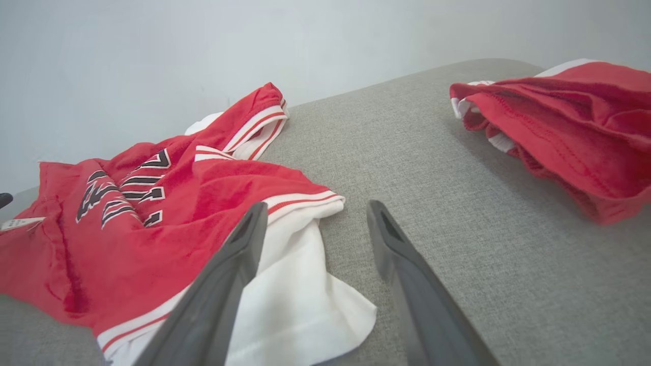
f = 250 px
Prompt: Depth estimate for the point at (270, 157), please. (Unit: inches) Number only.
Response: 9.9

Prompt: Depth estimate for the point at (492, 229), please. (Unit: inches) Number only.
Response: 5.7

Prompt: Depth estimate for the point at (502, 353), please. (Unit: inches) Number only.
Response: 4.1

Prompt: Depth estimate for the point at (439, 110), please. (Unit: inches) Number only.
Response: 9.9

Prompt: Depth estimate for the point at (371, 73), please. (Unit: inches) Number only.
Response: 20.1

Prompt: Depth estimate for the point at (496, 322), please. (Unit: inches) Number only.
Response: 4.5

